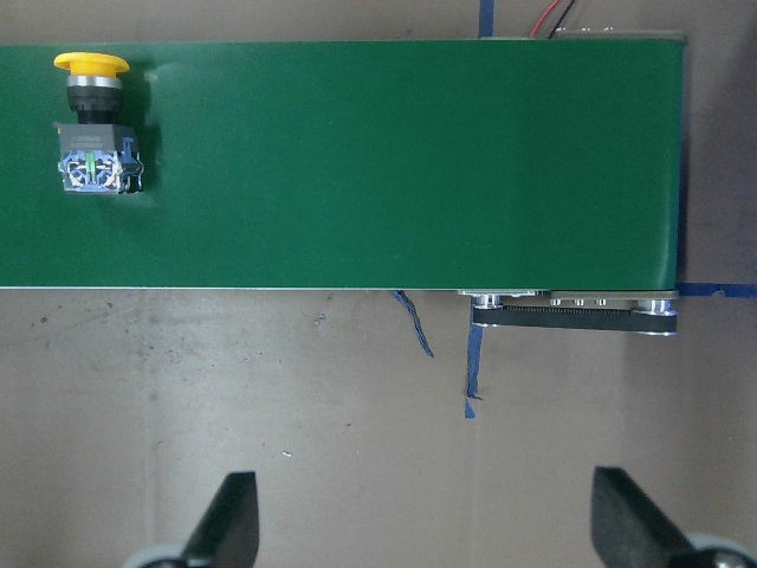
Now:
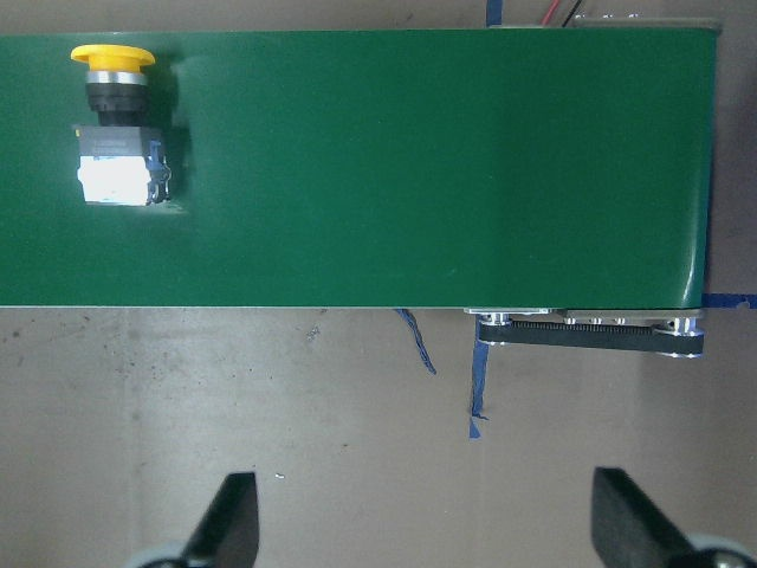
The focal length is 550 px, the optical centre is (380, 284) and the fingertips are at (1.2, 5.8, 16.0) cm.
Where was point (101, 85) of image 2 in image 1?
[80, 88]
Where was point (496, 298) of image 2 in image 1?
[487, 280]
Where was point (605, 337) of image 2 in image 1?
[589, 319]
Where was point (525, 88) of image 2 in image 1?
[514, 92]
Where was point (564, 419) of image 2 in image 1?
[554, 400]
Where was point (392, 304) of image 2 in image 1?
[387, 285]
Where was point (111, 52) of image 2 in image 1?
[90, 59]
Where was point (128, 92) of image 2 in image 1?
[103, 94]
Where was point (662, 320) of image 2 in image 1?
[640, 300]
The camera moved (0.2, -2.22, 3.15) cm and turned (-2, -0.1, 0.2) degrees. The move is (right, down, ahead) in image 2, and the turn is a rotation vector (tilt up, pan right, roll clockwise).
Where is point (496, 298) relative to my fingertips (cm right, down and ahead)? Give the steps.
Same point in image 1: (487, 280)
Lens distortion: small
With the camera's turn undone = (487, 280) rotated by (2, 0.1, -0.2) degrees = (488, 260)
Shift in y = 260 − 298 = -38 px
Pixels from centre = 260 − 284 = -24 px
Depth = (focal length × move down − pixels from centre × move ahead) / shift = (550 × (-2.22) − (-24) × 3.15) / (-38) = (-1221 − (-75.6)) / (-38) = -1145.4 / (-38) = 30.1 cm
Right of the camera = (x − centre x) × depth / focal length = (496 − 380) × 30.1 / 550 = 6.3 cm
Down from the camera = (y − centre y) × depth / focal length = (298 − 284) × 30.1 / 550 = 0.8 cm
From the fingertips = (right, down, depth) − fingertips = (6.3, 0.8, 30.1) − (1.2, 5.8, 16.0) = (5.1, -5.0, 14.1) cm
Between the fingers? no
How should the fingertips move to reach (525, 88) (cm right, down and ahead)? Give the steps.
Same point in image 1: (514, 92)
Lens distortion: small
With the camera's turn undone = (514, 92) rotated by (2, 0.1, -0.2) degrees = (516, 70)
Shift in y = 70 − 88 = -18 px
Pixels from centre = 70 − 284 = -214 px
Depth = (focal length × move down − pixels from centre × move ahead) / shift = (550 × (-2.22) − (-214) × 3.15) / (-18) = (-1221 − (-674.1)) / (-18) = -546.9 / (-18) = 30.4 cm
Right of the camera = (x − centre x) × depth / focal length = (525 − 380) × 30.4 / 550 = 8.0 cm
Down from the camera = (y − centre y) × depth / focal length = (88 − 284) × 30.4 / 550 = -10.8 cm
From the fingertips = (right, down, depth) − fingertips = (8.0, -10.8, 30.4) − (1.2, 5.8, 16.0) = (6.8, -16.6, 14.4) cm
Between the fingers? no
